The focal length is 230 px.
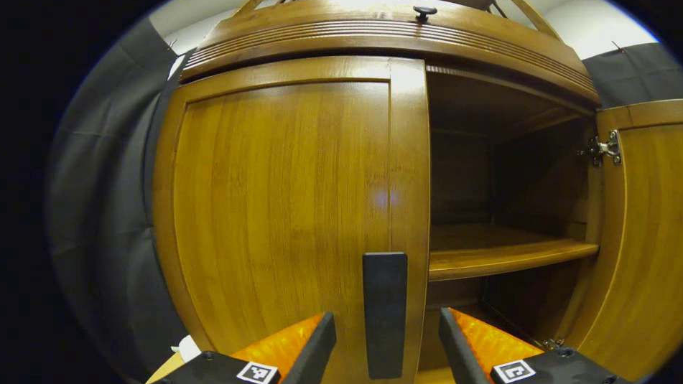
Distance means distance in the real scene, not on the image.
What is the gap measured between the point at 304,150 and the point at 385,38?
143 mm

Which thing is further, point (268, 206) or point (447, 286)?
point (447, 286)

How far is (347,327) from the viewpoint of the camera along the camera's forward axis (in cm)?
17.3

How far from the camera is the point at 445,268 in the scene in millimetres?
180

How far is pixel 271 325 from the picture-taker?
179 mm

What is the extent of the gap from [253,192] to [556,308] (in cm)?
45.6

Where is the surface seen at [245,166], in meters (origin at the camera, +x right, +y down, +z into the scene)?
(-0.082, -0.025, 0.184)

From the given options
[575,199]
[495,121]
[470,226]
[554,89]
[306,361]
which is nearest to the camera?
[306,361]

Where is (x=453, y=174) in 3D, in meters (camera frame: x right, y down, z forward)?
(0.238, -0.048, 0.451)

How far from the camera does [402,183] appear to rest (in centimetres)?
17.6

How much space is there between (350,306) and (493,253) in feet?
0.560

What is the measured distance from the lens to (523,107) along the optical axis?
0.217 m

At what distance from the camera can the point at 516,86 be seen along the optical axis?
171 mm

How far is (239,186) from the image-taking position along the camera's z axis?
0.184 meters

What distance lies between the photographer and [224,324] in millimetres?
185

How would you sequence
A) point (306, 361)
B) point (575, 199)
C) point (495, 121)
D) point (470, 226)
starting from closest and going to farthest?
point (306, 361), point (575, 199), point (495, 121), point (470, 226)

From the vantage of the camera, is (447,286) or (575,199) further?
(447,286)

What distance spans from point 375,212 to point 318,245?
2.14 inches

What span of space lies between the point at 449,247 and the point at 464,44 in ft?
0.888

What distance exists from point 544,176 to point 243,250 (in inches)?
17.74

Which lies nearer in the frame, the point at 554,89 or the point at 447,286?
the point at 554,89

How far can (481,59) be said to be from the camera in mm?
162

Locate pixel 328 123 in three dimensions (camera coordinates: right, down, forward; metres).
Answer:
(-0.012, -0.063, 0.179)
